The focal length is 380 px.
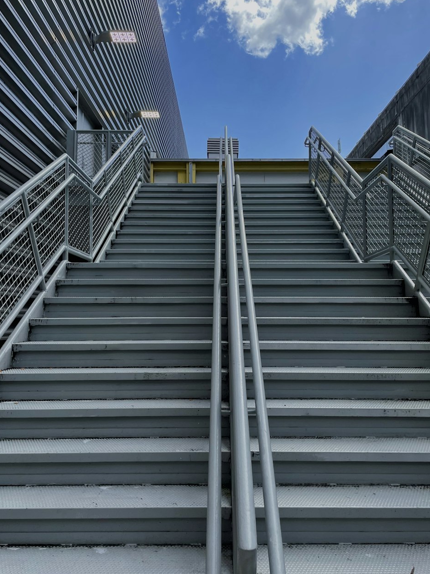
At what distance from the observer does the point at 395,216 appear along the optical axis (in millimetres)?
3379

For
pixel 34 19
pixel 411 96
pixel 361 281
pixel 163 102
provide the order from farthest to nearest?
pixel 163 102, pixel 411 96, pixel 34 19, pixel 361 281

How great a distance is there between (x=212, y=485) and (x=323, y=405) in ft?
3.29

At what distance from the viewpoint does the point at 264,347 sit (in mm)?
2490

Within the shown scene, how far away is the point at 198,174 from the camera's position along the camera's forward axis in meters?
9.55

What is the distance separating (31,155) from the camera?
185 inches

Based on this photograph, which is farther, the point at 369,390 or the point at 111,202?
the point at 111,202

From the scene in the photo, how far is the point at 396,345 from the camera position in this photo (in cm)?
247

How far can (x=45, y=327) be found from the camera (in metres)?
2.74

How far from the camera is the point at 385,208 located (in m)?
3.66

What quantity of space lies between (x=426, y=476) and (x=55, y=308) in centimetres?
264

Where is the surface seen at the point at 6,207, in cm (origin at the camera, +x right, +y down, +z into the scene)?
(-136, -52, 246)

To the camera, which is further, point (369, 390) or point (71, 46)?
point (71, 46)

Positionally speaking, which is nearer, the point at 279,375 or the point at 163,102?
the point at 279,375

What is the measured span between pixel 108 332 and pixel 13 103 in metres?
3.14

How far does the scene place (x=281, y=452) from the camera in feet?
6.15

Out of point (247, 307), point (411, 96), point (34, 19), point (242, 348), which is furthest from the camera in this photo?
point (411, 96)

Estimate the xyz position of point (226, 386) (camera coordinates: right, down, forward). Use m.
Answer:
(0.07, 0.57, 2.17)

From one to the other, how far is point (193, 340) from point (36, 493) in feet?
4.09

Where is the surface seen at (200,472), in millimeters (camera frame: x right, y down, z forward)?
(-69, 905, 1858)

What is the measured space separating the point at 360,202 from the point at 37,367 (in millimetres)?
3579

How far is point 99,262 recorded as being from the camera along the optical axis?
12.2 ft

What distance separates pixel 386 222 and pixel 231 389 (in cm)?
278
